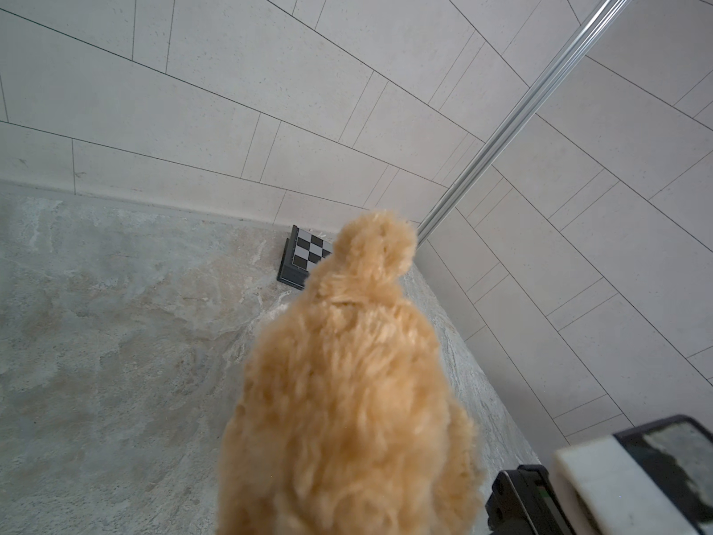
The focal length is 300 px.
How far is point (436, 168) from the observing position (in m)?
0.79

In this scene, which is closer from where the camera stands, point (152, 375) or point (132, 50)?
point (152, 375)

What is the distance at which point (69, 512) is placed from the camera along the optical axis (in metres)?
0.24

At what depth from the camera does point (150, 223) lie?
1.574 feet

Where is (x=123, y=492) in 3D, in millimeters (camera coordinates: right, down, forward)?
(-221, 200, 265)

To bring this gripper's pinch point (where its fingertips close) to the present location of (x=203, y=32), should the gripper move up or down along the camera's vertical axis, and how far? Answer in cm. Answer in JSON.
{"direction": "up", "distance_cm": 34.5}

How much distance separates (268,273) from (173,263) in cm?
15.2

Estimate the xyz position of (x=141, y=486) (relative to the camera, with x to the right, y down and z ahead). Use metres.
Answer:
(-0.210, 0.200, 0.274)

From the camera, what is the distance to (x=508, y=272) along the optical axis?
761 mm

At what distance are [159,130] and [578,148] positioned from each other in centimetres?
80.4

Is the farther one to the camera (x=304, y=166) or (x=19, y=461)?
(x=304, y=166)

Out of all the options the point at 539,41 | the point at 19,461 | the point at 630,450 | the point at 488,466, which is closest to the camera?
the point at 630,450

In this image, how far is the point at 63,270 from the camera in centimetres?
36.4

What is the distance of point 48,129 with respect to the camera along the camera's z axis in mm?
399

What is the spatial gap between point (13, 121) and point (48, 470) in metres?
0.40

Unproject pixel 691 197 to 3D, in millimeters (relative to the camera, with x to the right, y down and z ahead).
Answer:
(580, -113, 541)

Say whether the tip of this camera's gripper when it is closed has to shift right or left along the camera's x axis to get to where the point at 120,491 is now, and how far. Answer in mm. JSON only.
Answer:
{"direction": "left", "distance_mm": 220}

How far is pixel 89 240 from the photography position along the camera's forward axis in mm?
408

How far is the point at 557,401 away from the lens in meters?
0.66

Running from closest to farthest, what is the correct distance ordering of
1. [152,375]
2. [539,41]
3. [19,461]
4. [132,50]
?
[19,461], [152,375], [132,50], [539,41]

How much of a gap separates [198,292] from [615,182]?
0.80 metres

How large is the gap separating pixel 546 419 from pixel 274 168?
31.13 inches

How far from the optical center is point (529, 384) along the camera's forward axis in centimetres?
70.9

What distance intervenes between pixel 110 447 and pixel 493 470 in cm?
58.3

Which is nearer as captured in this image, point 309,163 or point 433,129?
point 309,163

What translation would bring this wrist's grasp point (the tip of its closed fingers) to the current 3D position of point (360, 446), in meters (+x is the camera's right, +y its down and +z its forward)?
(0.004, -0.022, -0.032)

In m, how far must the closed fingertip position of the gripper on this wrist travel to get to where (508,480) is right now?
0.12
